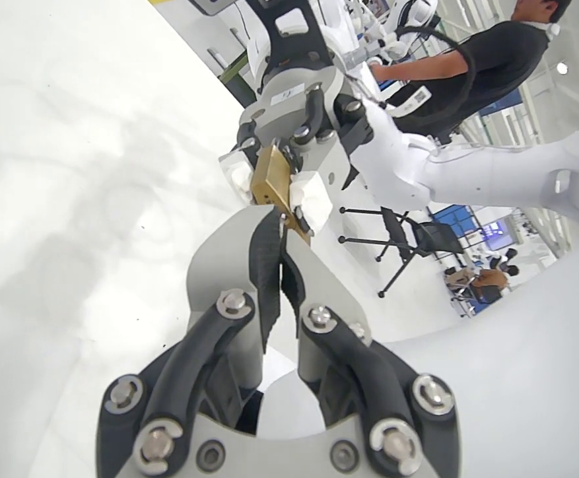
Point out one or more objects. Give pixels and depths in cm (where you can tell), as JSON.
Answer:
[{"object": "key", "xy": [284, 220]}, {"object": "brass padlock", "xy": [270, 176], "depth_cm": 13.4}]

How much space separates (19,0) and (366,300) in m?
2.522

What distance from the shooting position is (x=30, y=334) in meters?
0.214

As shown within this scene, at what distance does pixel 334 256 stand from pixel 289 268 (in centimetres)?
230.8

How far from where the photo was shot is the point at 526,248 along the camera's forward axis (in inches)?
184.42

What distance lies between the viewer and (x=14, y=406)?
0.190 meters

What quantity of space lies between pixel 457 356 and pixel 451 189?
27.6cm

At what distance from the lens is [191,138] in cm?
47.4

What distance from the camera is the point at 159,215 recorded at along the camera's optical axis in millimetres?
362

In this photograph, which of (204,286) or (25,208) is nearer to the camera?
(204,286)

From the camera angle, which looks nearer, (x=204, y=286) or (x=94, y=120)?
(x=204, y=286)

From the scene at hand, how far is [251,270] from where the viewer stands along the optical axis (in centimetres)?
9.5

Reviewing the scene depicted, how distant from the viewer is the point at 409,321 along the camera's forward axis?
3254 mm

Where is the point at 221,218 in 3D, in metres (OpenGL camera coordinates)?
(-0.097, 0.030, -0.450)

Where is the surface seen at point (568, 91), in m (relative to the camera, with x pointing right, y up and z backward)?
(4.118, 2.170, -4.380)

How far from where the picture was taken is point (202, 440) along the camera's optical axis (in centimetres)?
6.1

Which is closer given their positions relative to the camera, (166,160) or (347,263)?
(166,160)

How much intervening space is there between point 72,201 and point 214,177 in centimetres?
22.3
